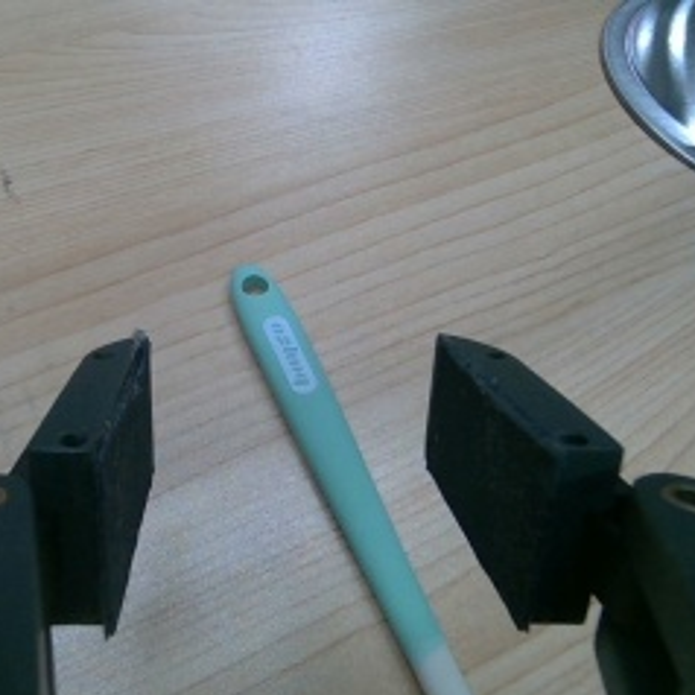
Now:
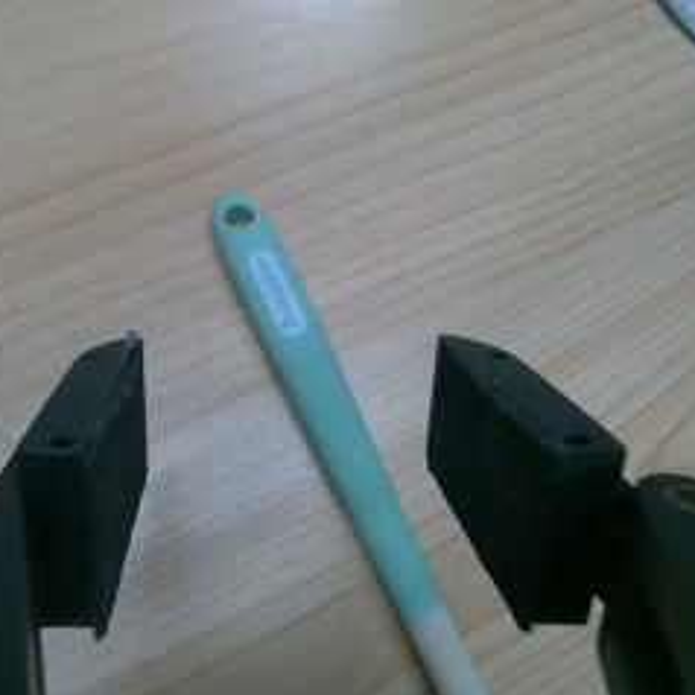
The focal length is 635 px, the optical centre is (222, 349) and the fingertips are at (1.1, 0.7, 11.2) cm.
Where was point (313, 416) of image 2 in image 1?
[323, 465]
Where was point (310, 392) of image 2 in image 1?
[320, 444]
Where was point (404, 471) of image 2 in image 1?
[407, 519]
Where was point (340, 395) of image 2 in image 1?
[347, 447]
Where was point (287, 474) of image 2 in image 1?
[299, 520]
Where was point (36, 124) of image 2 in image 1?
[71, 199]
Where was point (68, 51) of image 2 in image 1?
[101, 136]
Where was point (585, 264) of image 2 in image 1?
[567, 334]
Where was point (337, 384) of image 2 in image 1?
[344, 436]
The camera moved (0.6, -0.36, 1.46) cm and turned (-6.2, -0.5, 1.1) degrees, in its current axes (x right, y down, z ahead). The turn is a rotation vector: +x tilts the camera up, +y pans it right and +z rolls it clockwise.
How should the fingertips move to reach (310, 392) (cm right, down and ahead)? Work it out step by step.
Same point in image 1: (320, 444)
Lens distortion: small
Without the rotation = (320, 444) rotated by (6.2, 0.5, -1.1) degrees = (326, 373)
Parallax in y = 373 − 392 = -19 px
Pixels from centre = 373 − 349 = 24 px
Depth = (focal length × move down − pixels from centre × move ahead) ÷ parallax = (635 × (-0.36) − 24 × 1.46) ÷ (-19) = (-228.6 − 35.04) ÷ (-19) = -263.64 ÷ (-19) = 13.9 cm
Right of the camera = (x − centre x) × depth ÷ focal length = (310 − 222) × 13.9 ÷ 635 = 1.9 cm
Down from the camera = (y − centre y) × depth ÷ focal length = (392 − 349) × 13.9 ÷ 635 = 0.9 cm
Offset = (right, down, depth) − fingertips = (1.9, 0.9, 13.9) − (1.1, 0.7, 11.2) = (0.8, 0.2, 2.7) cm
Between the fingers? no
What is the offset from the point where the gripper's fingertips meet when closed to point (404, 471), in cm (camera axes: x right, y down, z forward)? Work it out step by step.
Same point in image 1: (407, 519)
Lens distortion: small
Without the rotation = (407, 519) rotated by (6.2, 0.5, -1.1) degrees = (411, 444)
Parallax in y = 444 − 471 = -27 px
Pixels from centre = 444 − 349 = 95 px
Depth = (focal length × move down − pixels from centre × move ahead) ÷ parallax = (635 × (-0.36) − 95 × 1.46) ÷ (-27) = (-228.6 − 138.7) ÷ (-27) = -367.3 ÷ (-27) = 13.6 cm
Right of the camera = (x − centre x) × depth ÷ focal length = (404 − 222) × 13.6 ÷ 635 = 3.9 cm
Down from the camera = (y − centre y) × depth ÷ focal length = (471 − 349) × 13.6 ÷ 635 = 2.6 cm
Offset = (right, down, depth) − fingertips = (3.9, 2.6, 13.6) − (1.1, 0.7, 11.2) = (2.8, 1.9, 2.4) cm
Between the fingers? no
